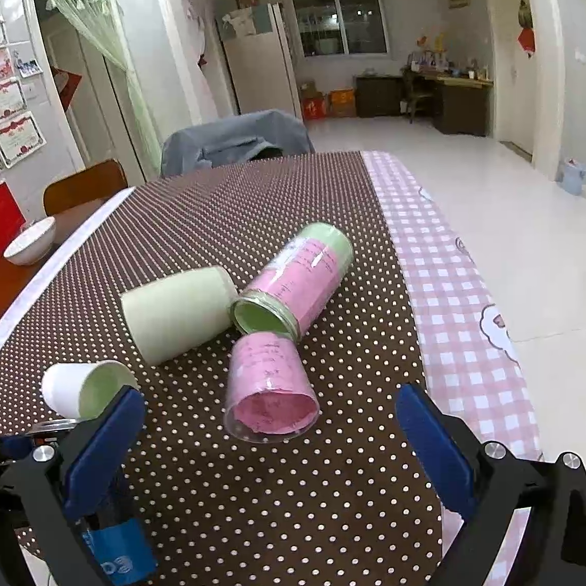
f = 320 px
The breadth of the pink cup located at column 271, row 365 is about 0.059 m.
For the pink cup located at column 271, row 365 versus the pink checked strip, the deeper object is the pink checked strip.
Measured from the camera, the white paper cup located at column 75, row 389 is 0.218 m away.
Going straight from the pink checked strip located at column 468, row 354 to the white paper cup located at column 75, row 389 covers 0.345 m.
